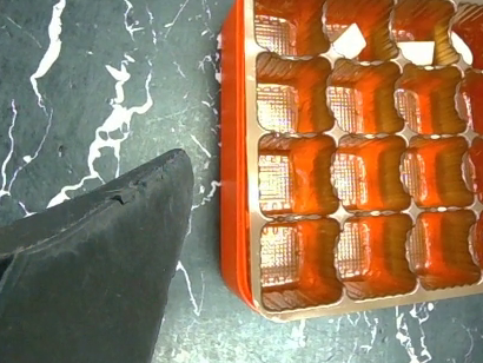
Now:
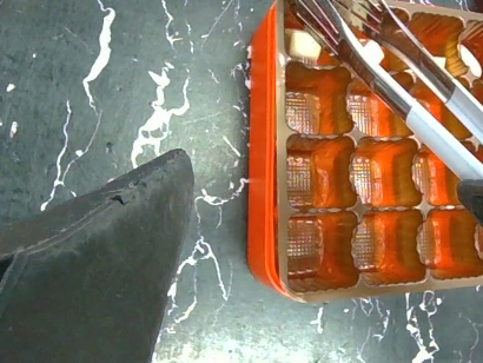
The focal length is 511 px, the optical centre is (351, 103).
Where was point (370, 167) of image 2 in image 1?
[354, 166]
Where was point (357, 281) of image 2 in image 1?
[341, 295]
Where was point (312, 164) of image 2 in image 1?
[290, 164]
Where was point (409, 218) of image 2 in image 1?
[397, 222]
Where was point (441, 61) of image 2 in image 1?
[430, 49]
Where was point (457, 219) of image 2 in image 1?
[450, 221]
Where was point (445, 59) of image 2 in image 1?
[435, 46]
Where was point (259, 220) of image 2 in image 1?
[231, 229]
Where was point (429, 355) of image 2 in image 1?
out of view
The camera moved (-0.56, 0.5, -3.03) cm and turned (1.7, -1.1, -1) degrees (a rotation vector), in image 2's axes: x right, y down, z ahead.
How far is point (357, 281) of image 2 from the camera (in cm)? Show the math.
Same point in image 1: (341, 295)
Lens distortion: small
With the camera's turn undone = (341, 295) rotated by (-1.7, 1.1, 1) degrees = (347, 312)
Parallax in y = 312 − 281 = 31 px
Pixels from centre = 312 − 103 = 209 px
Depth = (focal length × move down − pixels from centre × move ahead) ÷ parallax = (511 × 0.5 − 209 × (-3.03)) ÷ 31 = (255.5 − (-633.27)) ÷ 31 = 888.77 ÷ 31 = 28.7 cm
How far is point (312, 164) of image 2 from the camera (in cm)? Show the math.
Same point in image 1: (290, 164)
Lens distortion: small
With the camera's turn undone = (290, 164) rotated by (-1.7, 1.1, 1) degrees = (299, 178)
Parallax in y = 178 − 164 = 14 px
Pixels from centre = 178 − 103 = 75 px
Depth = (focal length × move down − pixels from centre × move ahead) ÷ parallax = (511 × 0.5 − 75 × (-3.03)) ÷ 14 = (255.5 − (-227.25)) ÷ 14 = 482.75 ÷ 14 = 34.5 cm
